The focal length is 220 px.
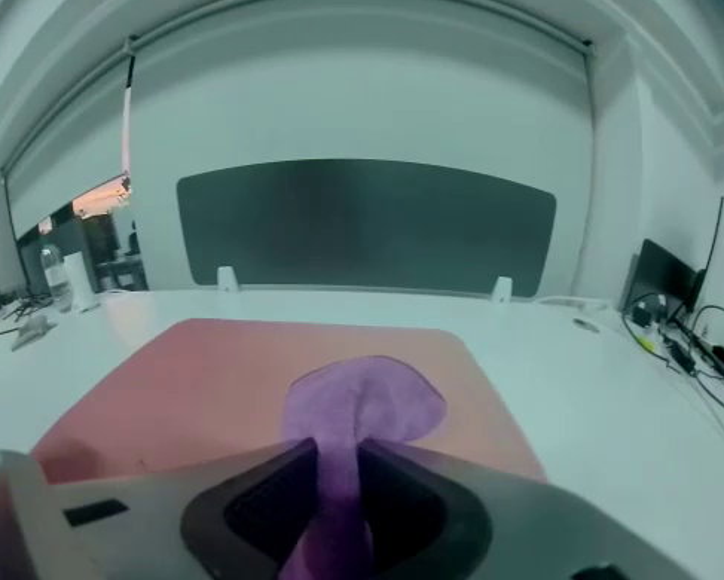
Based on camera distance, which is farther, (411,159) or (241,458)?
(411,159)

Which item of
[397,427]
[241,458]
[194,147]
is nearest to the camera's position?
[241,458]

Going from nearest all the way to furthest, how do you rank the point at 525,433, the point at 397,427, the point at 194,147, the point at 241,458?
the point at 241,458, the point at 397,427, the point at 525,433, the point at 194,147

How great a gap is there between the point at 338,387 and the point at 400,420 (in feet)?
0.123

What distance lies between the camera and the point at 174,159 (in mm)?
582

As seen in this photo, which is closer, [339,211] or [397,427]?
[397,427]

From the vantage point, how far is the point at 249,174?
0.374 meters

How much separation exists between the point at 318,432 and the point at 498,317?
39.6 centimetres

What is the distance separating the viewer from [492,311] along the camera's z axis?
1.339 ft

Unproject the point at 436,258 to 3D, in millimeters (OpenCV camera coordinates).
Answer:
(145, -64, 437)

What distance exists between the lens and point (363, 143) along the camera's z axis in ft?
1.985

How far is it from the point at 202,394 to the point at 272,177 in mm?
371

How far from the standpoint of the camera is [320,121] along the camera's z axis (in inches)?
22.88

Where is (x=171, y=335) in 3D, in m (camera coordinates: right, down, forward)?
(-0.278, 0.058, 0.260)

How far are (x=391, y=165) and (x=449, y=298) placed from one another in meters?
0.279

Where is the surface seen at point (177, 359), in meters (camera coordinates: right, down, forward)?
(-0.221, 0.076, 0.211)

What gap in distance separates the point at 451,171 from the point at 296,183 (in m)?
0.277

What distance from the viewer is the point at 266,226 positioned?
408 millimetres

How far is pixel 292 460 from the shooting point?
0.072 meters

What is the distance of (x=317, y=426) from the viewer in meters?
0.099

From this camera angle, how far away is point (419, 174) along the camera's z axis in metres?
0.388

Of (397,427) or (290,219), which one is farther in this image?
(290,219)

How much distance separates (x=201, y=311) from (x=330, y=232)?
0.914 feet
